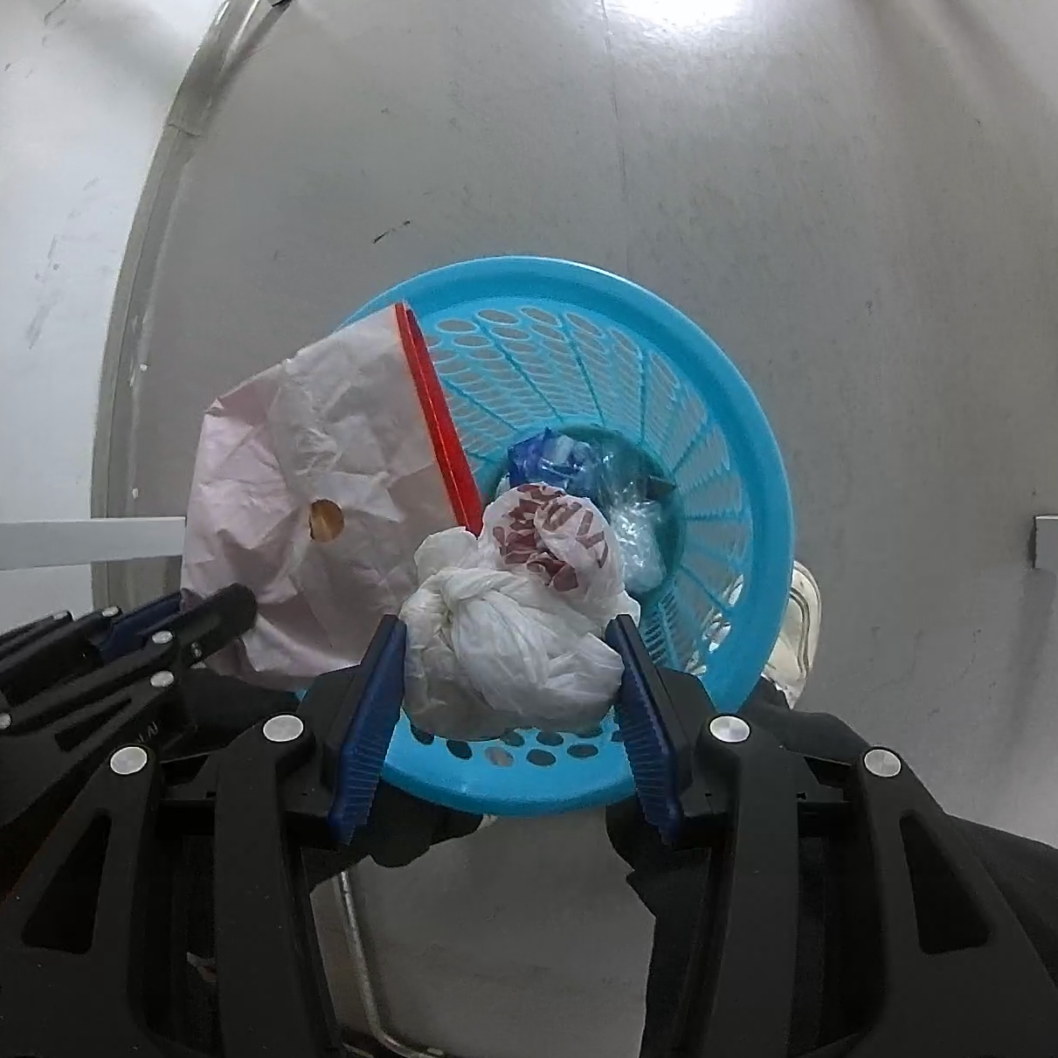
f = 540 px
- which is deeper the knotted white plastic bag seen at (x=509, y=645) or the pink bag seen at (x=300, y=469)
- the pink bag
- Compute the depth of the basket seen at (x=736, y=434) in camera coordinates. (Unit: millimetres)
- 211 mm
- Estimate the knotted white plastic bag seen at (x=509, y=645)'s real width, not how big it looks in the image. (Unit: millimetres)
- 54 mm
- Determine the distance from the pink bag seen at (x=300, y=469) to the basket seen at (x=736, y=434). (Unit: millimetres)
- 173 mm
